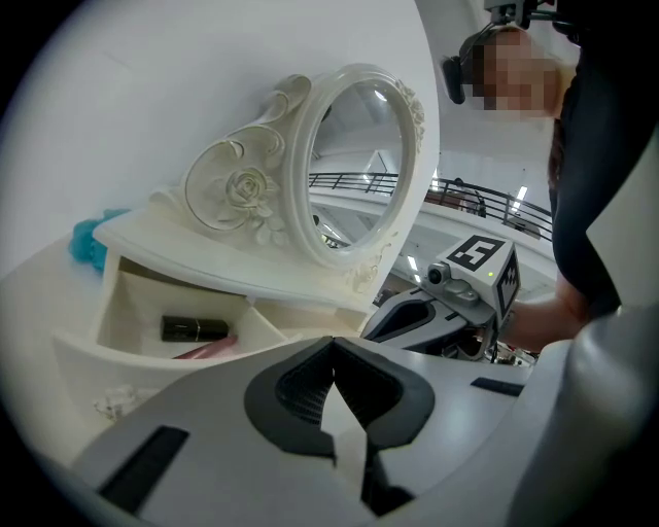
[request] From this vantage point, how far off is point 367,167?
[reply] That's 182.8 inches.
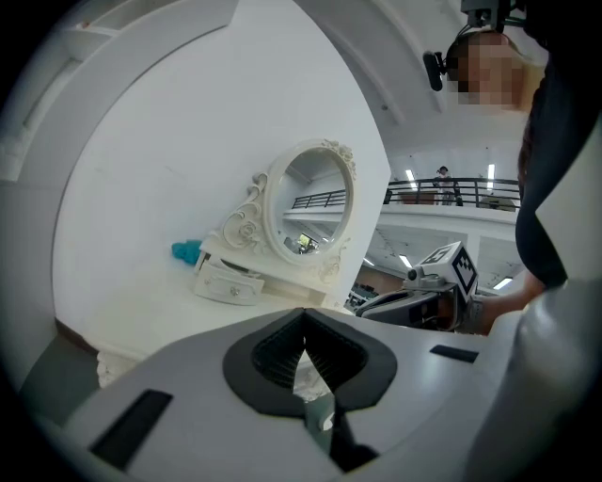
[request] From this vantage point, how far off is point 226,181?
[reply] That's 19.4 inches.
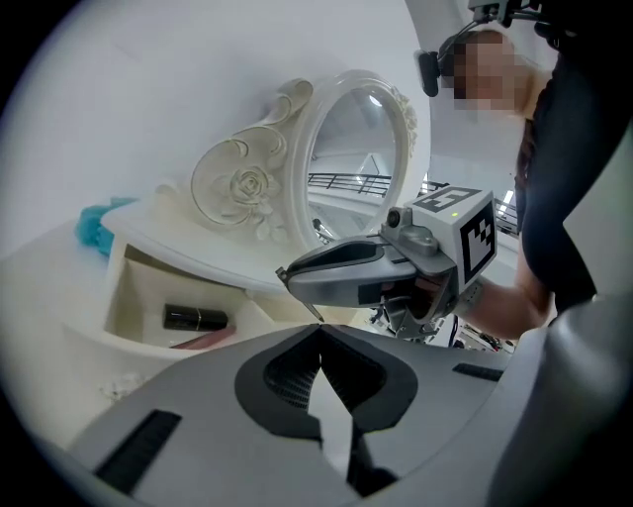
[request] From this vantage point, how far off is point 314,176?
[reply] That's 245.3 inches.
